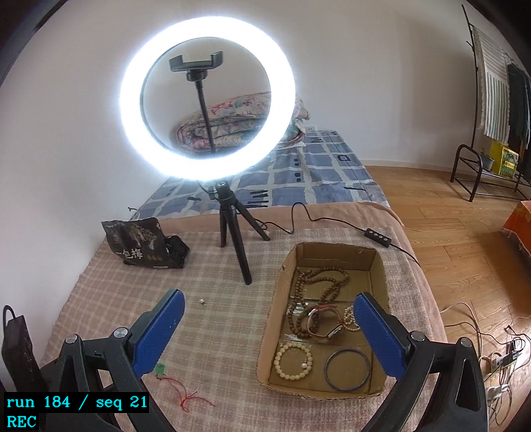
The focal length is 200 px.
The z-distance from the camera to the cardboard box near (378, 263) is 32 centimetres.
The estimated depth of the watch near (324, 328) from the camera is 30 centimetres.
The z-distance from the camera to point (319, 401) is 21 centimetres.
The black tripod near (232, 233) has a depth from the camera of 38 centimetres.
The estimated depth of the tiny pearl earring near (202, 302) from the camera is 37 centimetres.
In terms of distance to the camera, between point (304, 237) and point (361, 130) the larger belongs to point (361, 130).
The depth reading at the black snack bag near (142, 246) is 44 centimetres.
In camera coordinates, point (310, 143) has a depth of 112 centimetres.
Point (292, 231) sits 51 centimetres from the camera.
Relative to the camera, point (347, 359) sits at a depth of 25 centimetres.
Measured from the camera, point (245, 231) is 53 centimetres away.
